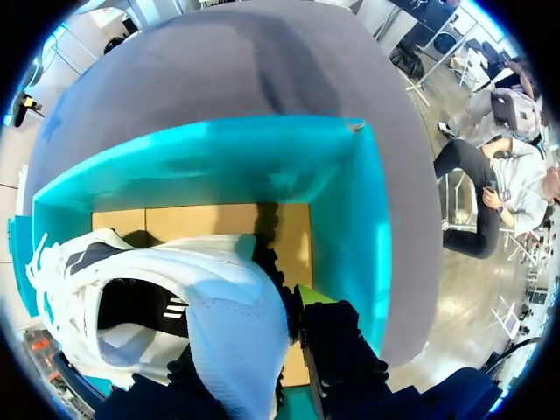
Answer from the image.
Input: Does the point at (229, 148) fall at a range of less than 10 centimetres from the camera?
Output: Yep.
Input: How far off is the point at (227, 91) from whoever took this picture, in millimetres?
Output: About 224 millimetres.
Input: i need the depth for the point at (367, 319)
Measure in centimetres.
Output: It's 7.5 centimetres away.
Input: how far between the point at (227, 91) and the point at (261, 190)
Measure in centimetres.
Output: About 18.5 centimetres, straight-line.
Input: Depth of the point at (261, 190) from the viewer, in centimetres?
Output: I'd say 15.9 centimetres.
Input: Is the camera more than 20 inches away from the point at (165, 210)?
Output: Nope.
